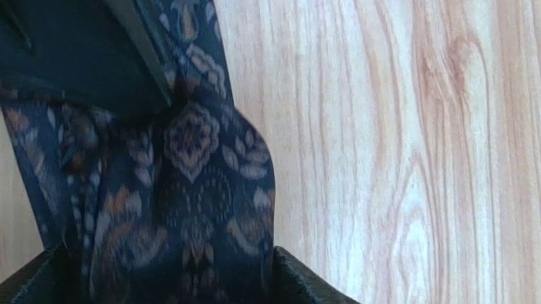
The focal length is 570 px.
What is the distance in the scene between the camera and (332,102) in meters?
0.162

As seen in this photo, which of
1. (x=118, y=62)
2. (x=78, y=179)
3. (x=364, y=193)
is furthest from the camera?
(x=364, y=193)

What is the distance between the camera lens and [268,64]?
6.24 inches

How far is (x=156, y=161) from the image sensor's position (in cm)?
13.4

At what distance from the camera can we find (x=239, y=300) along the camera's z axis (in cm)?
13.3

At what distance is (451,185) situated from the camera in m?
0.169

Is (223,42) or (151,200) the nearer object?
(151,200)

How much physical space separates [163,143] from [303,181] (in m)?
0.046

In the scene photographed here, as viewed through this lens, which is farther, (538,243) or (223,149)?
(538,243)

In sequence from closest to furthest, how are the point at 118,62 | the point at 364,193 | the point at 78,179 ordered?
the point at 118,62
the point at 78,179
the point at 364,193

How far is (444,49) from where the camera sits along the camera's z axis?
0.166 meters

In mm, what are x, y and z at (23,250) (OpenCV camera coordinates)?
(-70, 28, 150)

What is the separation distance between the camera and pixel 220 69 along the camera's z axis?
0.152 meters

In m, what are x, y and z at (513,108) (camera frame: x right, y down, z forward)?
(0.065, -0.012, 0.170)

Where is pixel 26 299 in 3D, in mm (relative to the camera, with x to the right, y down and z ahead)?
(-46, 28, 99)

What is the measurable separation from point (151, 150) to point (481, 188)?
94mm

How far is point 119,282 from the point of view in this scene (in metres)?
0.127

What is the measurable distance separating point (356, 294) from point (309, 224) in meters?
0.025

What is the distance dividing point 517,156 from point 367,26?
0.184 feet

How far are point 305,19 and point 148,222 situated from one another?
0.233ft

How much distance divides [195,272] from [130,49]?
5.3 centimetres

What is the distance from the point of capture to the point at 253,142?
13.6 centimetres

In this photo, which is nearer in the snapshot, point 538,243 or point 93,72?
point 93,72
